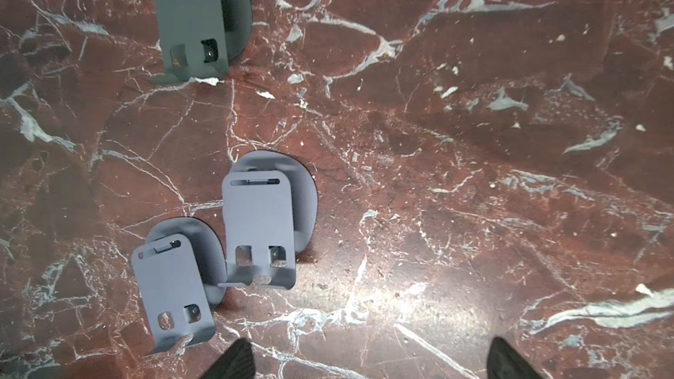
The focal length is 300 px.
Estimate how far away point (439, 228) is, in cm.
22.5
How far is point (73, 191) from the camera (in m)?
0.287
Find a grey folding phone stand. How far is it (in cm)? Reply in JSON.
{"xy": [203, 4], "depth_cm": 22.7}
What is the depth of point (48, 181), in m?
0.292
